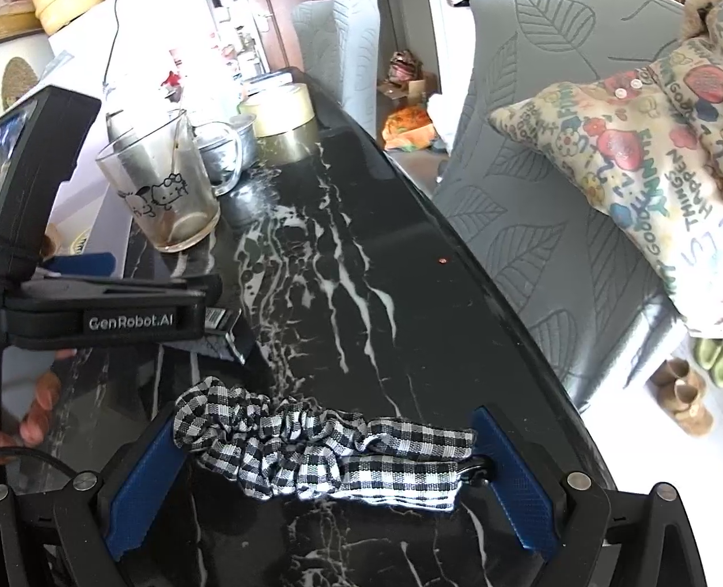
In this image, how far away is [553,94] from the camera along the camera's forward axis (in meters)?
0.225

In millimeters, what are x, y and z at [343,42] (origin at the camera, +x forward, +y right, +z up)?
(467, -20, 403)

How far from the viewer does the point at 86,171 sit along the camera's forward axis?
1.085ft

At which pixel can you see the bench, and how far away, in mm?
(369, 279), 220 mm

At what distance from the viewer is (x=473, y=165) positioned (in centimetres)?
43.6

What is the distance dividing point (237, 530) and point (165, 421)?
76 mm

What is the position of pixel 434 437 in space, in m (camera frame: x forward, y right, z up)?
(0.100, 0.023, -0.043)

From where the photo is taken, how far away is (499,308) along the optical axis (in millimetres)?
190

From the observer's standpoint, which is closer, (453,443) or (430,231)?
(453,443)

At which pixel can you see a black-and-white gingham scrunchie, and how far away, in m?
(317,454), 0.096 m

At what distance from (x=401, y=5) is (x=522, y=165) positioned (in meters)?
2.328

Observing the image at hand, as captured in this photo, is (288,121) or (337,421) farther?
(288,121)

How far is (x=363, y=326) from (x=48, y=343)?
15.4cm

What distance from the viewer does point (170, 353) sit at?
203 millimetres

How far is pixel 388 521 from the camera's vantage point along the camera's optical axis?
0.123 metres

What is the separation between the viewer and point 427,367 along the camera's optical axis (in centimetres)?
17.2

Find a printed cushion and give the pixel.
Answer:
[646,181]

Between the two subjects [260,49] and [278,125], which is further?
[260,49]

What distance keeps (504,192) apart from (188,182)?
33.5cm

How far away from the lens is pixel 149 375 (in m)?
0.193
